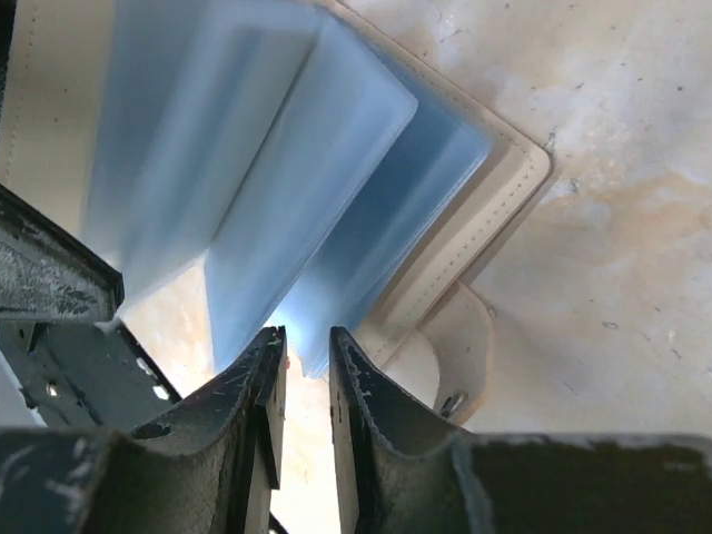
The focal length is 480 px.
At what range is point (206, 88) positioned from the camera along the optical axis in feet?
0.409

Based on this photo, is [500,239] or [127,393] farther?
[127,393]

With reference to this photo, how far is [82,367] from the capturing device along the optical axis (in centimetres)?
26.0

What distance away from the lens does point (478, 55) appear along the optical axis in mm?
128

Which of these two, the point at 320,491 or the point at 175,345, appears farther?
the point at 175,345

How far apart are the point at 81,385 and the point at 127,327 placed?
0.061 metres

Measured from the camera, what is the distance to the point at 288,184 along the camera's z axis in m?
0.140

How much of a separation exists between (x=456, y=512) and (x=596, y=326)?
0.327 ft

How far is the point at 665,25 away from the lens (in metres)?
0.108

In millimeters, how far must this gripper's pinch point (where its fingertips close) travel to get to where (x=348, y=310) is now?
17

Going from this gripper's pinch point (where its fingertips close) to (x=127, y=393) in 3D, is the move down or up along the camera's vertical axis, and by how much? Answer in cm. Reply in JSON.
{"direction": "down", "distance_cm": 4.4}

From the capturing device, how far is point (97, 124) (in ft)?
0.405

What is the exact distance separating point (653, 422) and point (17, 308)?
154 millimetres

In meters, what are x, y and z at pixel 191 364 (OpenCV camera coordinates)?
(-0.075, 0.044, 0.213)

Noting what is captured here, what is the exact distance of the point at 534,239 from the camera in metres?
0.129

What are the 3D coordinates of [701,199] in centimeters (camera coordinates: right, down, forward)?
(7.5, -1.5, 11.0)

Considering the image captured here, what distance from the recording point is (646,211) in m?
0.115

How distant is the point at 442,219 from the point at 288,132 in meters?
0.051

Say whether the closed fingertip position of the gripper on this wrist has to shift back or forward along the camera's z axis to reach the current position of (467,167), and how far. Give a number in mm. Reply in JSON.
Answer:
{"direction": "back", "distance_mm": 21}

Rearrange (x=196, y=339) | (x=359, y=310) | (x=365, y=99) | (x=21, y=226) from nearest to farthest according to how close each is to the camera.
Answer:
(x=21, y=226) < (x=365, y=99) < (x=359, y=310) < (x=196, y=339)

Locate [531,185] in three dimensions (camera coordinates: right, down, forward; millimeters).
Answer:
(44, -21, 127)

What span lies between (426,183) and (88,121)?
0.301 ft

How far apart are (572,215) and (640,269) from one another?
0.064 feet

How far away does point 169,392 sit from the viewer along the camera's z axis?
0.740 feet

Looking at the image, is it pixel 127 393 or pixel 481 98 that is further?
pixel 127 393

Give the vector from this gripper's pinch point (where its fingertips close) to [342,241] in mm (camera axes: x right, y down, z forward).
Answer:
(11, -29, 2)

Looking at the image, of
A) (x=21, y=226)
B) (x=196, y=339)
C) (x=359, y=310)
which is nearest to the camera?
(x=21, y=226)
